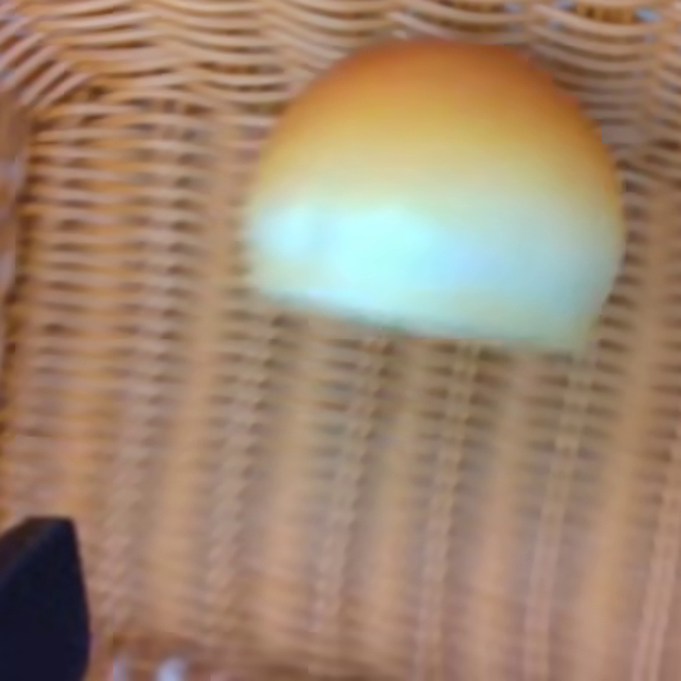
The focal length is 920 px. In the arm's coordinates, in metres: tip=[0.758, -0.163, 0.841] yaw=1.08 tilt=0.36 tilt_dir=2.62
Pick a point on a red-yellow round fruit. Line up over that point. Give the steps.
Red-yellow round fruit: pixel (437, 193)
Where the gripper would land: (417, 436)
Offset right in the picture ≈ 0.003 m
Offset up in the picture ≈ 0.050 m
Picture right, in the arm's axes = (cos(yaw), sin(yaw)) = (cos(1.08), sin(1.08)) = (0.471, 0.882)
Picture up, in the arm's axes = (-sin(yaw), cos(yaw)) = (-0.882, 0.471)
Move = offset right × picture right + offset up × picture up = 0.003 × (0.471, 0.882) + 0.050 × (-0.882, 0.471) = (-0.043, 0.026) m
Goal = tip + move = (0.758, -0.163) + (-0.043, 0.026) = (0.715, -0.137) m
Distance to move = √((-0.043)² + 0.026²) = 0.050 m
Lined up before moving (within 0.02 m)? 0.050 ≥ 0.02, so no
